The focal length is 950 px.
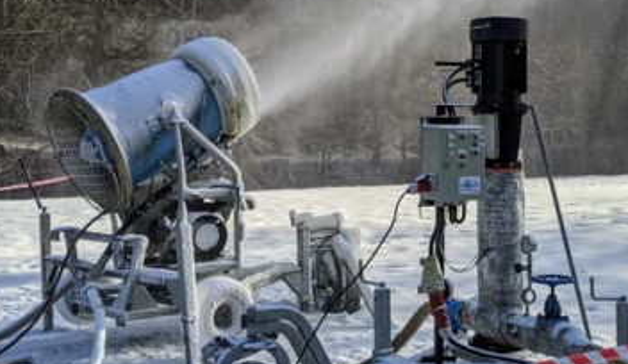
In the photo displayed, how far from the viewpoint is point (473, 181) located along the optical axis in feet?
14.3

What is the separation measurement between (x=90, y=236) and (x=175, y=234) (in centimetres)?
87

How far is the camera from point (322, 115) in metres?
25.5

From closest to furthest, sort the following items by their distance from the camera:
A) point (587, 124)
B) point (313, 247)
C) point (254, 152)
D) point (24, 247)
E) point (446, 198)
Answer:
point (446, 198)
point (313, 247)
point (24, 247)
point (254, 152)
point (587, 124)

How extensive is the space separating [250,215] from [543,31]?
24.0m

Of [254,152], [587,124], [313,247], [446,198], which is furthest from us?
[587,124]

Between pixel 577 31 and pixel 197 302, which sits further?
pixel 577 31

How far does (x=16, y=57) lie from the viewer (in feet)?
72.1

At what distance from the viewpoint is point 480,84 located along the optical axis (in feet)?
14.9

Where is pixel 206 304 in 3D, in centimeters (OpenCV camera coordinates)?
(-66, 76, 615)

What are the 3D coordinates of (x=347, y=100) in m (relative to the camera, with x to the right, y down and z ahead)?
(0.92, -2.24, 26.15)

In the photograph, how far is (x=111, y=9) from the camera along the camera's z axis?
884 inches

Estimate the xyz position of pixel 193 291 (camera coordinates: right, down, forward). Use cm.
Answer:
(-69, 64, 575)

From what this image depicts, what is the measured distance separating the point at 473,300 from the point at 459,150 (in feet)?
3.25

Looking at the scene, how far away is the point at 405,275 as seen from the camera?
860 centimetres

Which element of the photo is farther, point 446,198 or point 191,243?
point 191,243

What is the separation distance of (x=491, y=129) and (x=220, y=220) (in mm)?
2739

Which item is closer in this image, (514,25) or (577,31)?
(514,25)

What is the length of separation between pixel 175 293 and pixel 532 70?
90.6 ft

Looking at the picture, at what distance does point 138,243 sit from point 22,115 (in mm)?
16536

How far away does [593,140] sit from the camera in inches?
1165

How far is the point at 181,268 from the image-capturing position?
5754mm

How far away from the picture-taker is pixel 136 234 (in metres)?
6.46
